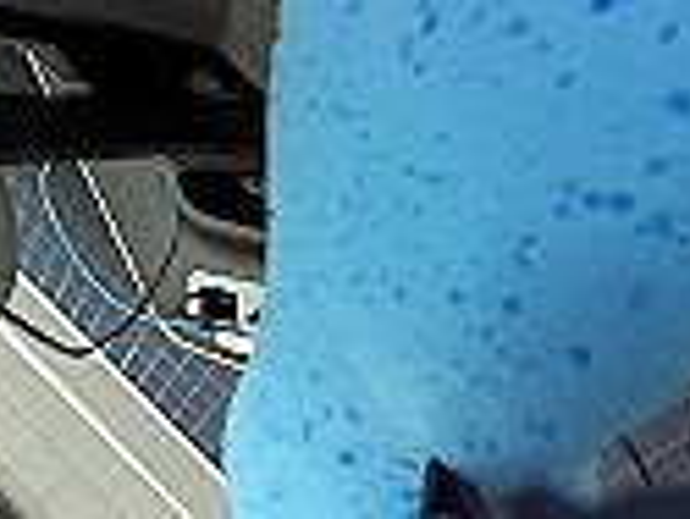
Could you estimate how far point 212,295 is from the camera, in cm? 43.4 centimetres
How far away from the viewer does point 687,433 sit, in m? 0.585 metres
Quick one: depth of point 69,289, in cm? 109.2 centimetres
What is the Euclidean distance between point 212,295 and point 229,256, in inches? 1.7 inches
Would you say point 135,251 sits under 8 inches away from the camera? No
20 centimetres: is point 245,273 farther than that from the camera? Yes
